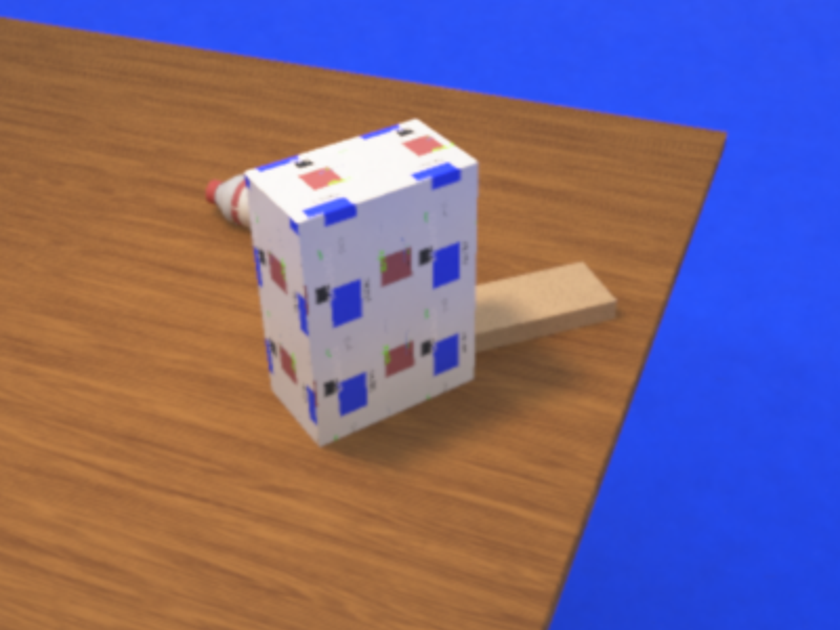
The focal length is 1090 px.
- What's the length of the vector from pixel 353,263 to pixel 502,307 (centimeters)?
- 27 centimetres.
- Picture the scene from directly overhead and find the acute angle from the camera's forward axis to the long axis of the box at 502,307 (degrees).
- 71 deg.
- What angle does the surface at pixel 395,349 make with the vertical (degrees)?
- 0 deg.
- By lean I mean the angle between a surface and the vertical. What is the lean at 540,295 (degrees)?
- 90 deg.
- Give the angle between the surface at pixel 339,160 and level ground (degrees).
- 0 deg.
